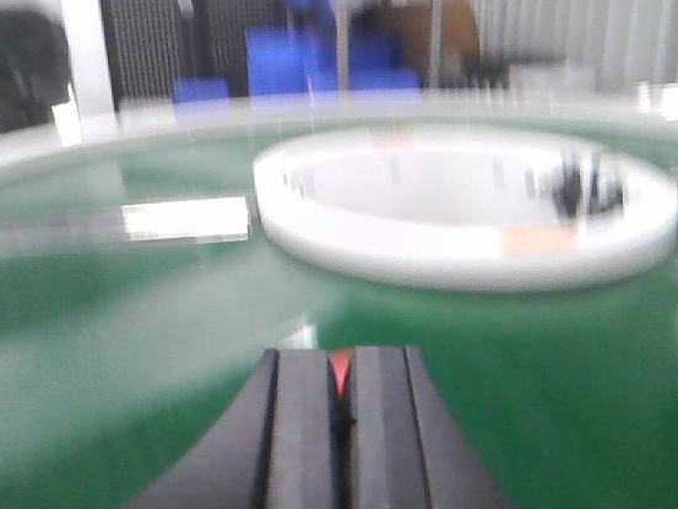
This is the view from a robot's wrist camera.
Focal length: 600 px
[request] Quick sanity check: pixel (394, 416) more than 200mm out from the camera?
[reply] No
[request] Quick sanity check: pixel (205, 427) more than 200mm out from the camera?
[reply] Yes
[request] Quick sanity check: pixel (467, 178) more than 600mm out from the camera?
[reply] Yes
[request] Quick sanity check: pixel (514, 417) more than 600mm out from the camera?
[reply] No
